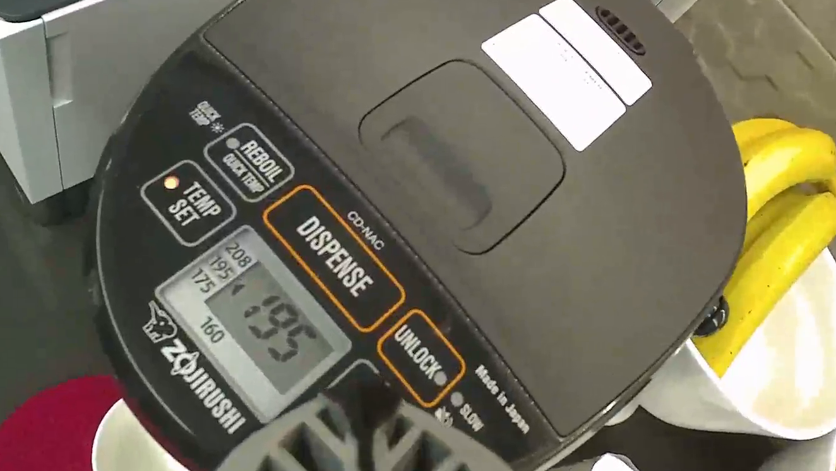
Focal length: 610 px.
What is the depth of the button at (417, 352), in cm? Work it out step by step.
Actual span ≈ 2.3 cm
Endpoints: (394, 325), (448, 389)
Span in the image = √((448 - 394)² + (389 - 325)²) = 84 px
Depth = focal length × actual span / span in the image = 610 × 2.3 / 84 = 16.7 cm
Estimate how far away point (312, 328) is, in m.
0.16
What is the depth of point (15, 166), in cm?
40.4
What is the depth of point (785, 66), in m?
0.46
